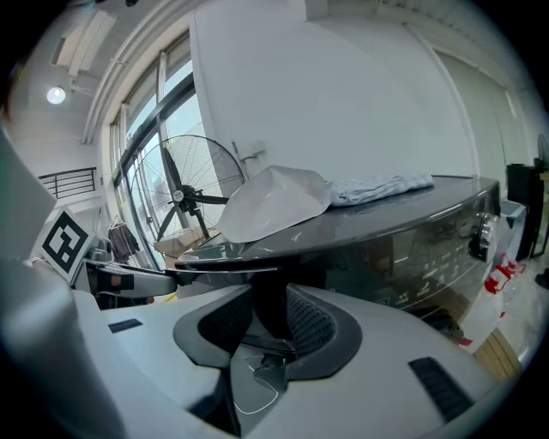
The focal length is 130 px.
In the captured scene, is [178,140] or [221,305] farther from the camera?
[178,140]

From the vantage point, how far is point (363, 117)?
1.889ft

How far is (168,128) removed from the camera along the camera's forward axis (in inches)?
48.89

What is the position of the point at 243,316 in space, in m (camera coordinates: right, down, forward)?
(-0.022, 0.072, 0.083)

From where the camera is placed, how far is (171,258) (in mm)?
1063

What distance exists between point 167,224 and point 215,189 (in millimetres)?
373

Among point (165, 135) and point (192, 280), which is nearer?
point (192, 280)

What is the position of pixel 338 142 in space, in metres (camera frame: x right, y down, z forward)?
(0.400, -0.474, 0.665)

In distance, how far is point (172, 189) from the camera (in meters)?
0.651

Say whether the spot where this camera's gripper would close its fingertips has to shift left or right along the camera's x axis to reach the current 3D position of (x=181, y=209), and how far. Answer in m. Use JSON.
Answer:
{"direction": "left", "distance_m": 0.545}

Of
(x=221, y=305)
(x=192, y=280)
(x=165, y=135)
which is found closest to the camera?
(x=221, y=305)

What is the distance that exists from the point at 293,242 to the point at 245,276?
0.178ft

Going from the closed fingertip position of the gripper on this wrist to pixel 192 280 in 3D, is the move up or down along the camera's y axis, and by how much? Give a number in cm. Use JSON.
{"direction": "down", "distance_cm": 2.1}

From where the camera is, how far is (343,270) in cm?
10.0

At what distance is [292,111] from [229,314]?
972mm

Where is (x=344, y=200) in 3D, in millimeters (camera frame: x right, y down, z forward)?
(111, -32, 182)

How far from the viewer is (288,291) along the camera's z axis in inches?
3.68

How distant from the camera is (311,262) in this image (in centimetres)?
11.2

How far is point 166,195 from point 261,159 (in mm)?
1549

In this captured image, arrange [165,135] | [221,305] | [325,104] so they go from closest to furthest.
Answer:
[221,305] → [325,104] → [165,135]

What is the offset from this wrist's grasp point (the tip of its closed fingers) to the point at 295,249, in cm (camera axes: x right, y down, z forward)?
(2.8, -2.8, 0.8)

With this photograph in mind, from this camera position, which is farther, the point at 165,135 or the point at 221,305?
the point at 165,135

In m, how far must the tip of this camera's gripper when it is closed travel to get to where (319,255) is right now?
0.054

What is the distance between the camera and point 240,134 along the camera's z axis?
0.780 meters

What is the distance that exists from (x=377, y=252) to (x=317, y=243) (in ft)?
0.168

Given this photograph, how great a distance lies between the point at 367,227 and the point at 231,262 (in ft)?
0.441

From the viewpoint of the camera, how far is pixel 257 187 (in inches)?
6.61
